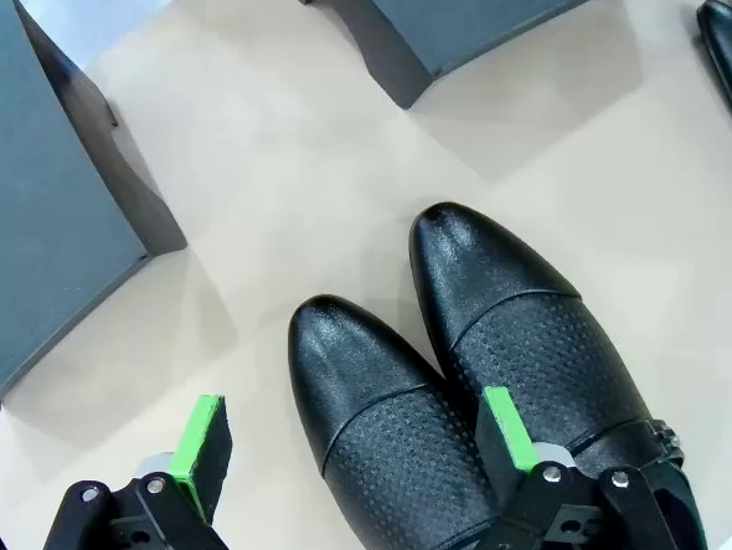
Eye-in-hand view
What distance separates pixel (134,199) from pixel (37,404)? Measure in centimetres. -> Around 18.3 centimetres.
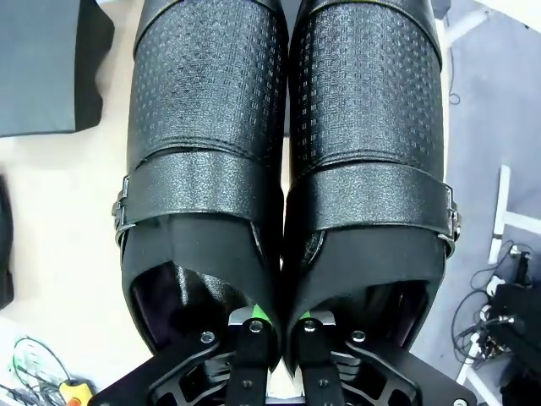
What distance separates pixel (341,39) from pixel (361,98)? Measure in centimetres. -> Around 2.7 centimetres.
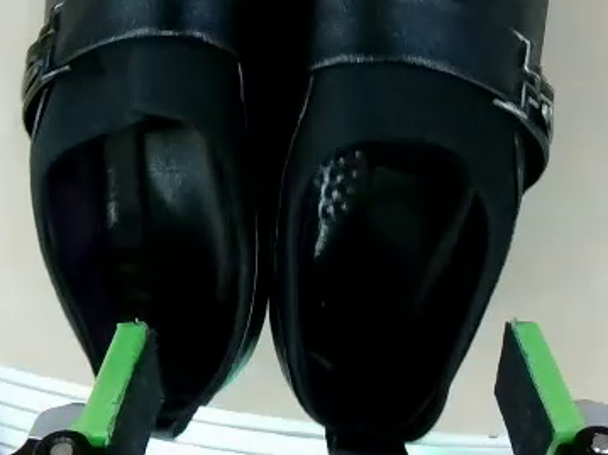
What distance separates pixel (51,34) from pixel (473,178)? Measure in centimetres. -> Around 11.6 centimetres.
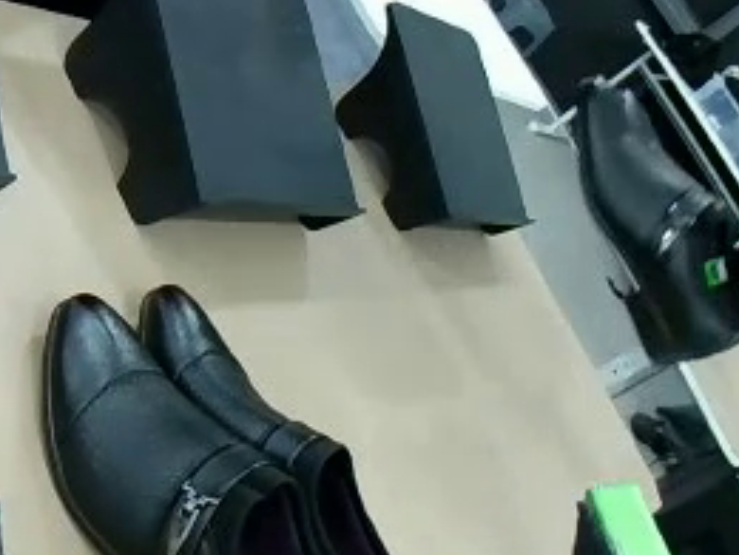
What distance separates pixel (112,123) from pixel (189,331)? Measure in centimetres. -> Around 21.2 centimetres.
